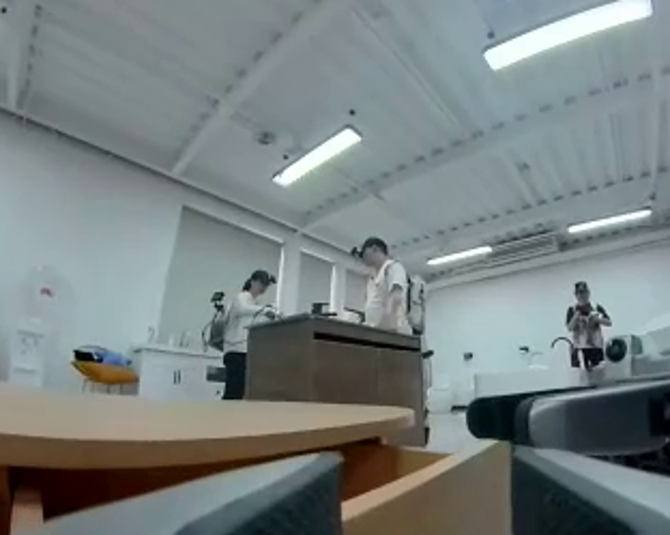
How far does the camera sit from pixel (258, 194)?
4.31 metres

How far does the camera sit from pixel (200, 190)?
4.04 metres

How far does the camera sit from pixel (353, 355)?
1.29 metres

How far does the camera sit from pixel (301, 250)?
4.91 metres

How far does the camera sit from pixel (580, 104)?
2.20 metres

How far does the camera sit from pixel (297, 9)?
2.02 metres

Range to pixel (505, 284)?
4.92 metres

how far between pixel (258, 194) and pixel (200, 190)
0.72 metres

